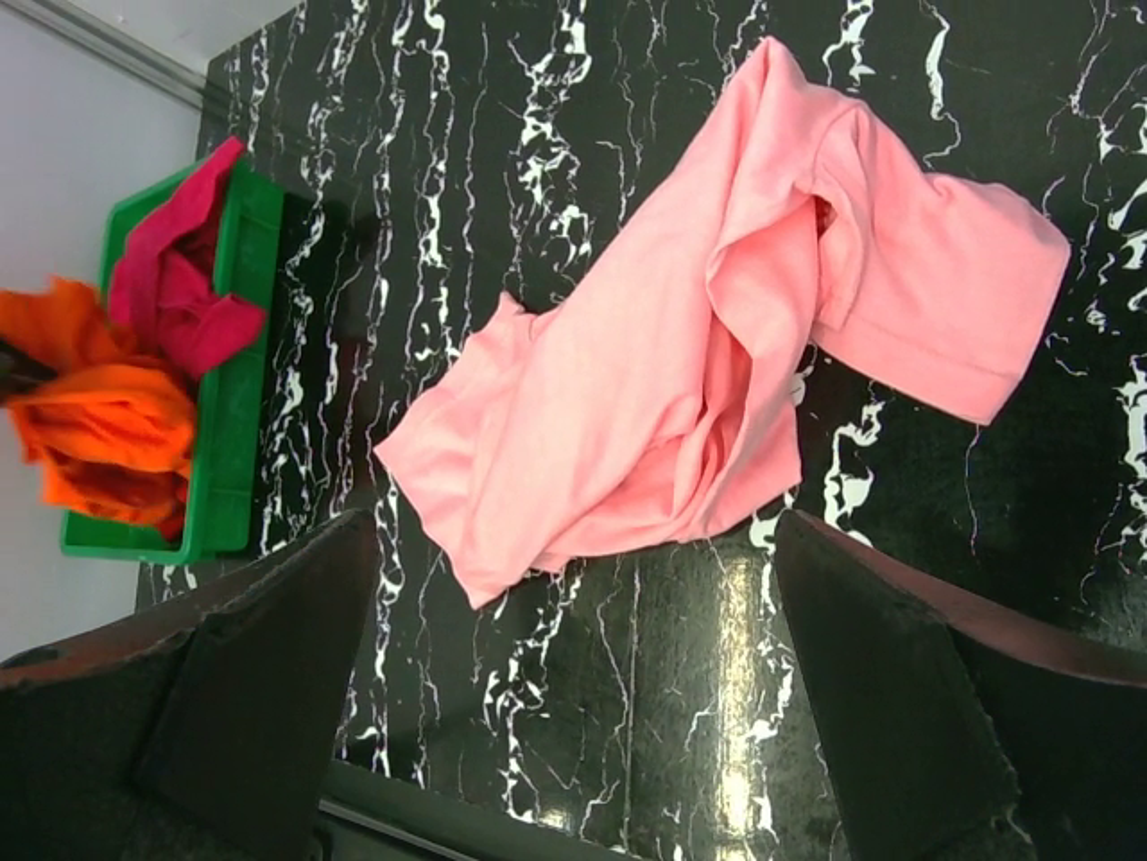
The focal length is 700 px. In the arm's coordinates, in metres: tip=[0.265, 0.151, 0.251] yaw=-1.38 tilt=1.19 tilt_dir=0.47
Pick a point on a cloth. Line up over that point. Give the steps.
Cloth: at (622, 420)
Going straight down, the gripper lands at: (854, 568)
Error right in the picture: about -0.092 m
Error up in the picture: about 0.075 m
Picture right, in the arm's axes = (cos(yaw), sin(yaw)) = (cos(-1.38), sin(-1.38)) = (0.190, -0.982)
Picture up, in the arm's axes = (-sin(yaw), cos(yaw)) = (0.982, 0.190)
Move = error right * picture right + error up * picture up = -0.092 * (0.190, -0.982) + 0.075 * (0.982, 0.190) = (0.056, 0.105) m
New position = tip + move = (0.265, 0.151) + (0.056, 0.105) = (0.321, 0.256) m
Length of the move = sqrt(0.056^2 + 0.105^2) = 0.119 m
Lined up already (within 0.02 m)? 0.119 >= 0.02, so no
